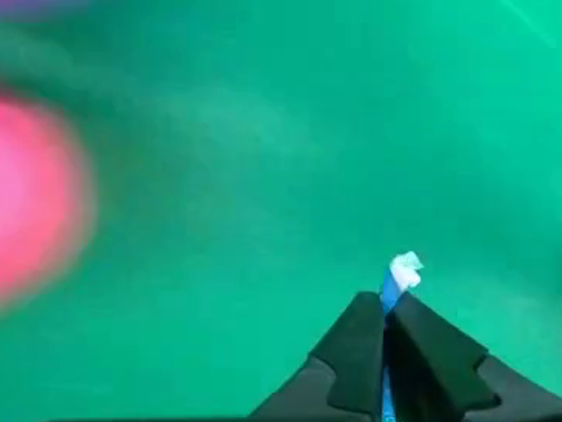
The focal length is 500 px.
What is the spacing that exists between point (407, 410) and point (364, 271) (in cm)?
14.3

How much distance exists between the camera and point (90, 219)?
259mm

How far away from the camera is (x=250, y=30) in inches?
9.01

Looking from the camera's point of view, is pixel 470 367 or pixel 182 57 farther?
pixel 182 57

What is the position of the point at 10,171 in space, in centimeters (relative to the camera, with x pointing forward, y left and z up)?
(20.7, 10.4, 1.5)

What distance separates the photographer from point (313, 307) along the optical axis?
0.23m

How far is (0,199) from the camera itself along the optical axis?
7.85 inches

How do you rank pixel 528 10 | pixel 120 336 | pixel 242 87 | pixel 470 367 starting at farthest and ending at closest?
pixel 120 336 → pixel 242 87 → pixel 528 10 → pixel 470 367

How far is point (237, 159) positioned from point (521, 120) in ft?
0.41

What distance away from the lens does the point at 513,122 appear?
0.20m

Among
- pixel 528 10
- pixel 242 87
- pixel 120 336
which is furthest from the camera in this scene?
pixel 120 336

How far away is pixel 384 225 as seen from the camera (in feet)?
0.72

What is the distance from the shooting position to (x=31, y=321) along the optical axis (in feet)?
0.90

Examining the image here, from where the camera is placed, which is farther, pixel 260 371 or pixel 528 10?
pixel 260 371

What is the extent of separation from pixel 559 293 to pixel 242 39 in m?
0.18

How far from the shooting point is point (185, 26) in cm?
23.7

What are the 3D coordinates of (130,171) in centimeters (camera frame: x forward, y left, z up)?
(25.1, 7.1, 1.9)

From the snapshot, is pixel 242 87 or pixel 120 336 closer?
pixel 242 87

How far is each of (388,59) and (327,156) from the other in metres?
0.05

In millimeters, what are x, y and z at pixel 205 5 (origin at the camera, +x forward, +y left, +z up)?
(234, 33, 92)

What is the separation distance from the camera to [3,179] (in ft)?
0.67

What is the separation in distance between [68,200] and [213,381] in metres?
0.11

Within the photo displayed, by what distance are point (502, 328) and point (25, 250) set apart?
0.20 metres
